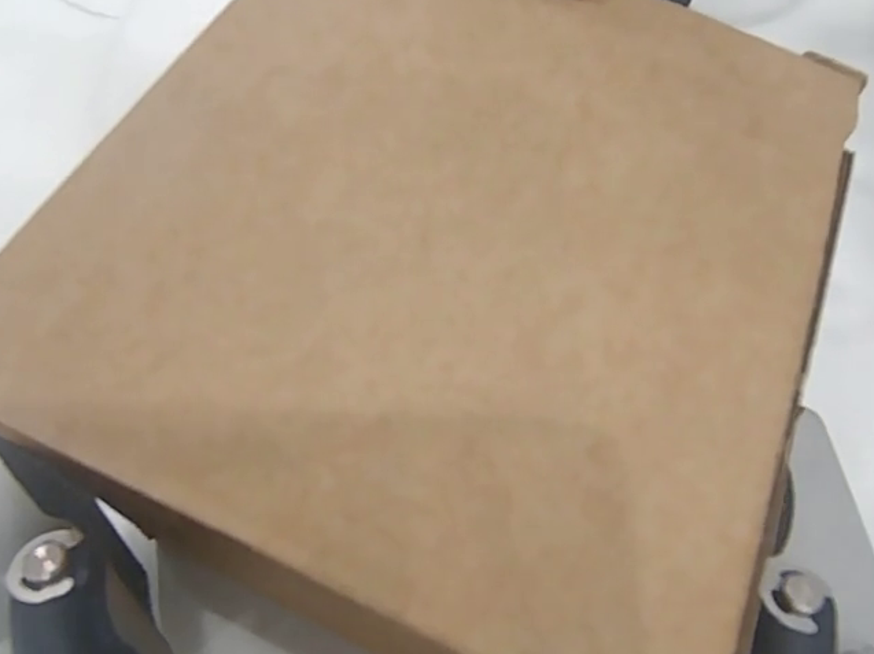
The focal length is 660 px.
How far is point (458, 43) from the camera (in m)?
0.100
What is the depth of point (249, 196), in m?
0.088
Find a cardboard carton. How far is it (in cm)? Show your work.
Location: (421, 305)
Edges: (84, 161), (789, 433)
Size in pixels = √((789 - 84)² + (433 - 161)²) = 756 px
Physical size ≈ 9.9 cm
Distance from the camera = focal length × physical size / size in pixels = 660 × 9.9 / 756 = 8.6 cm
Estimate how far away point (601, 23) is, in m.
0.102
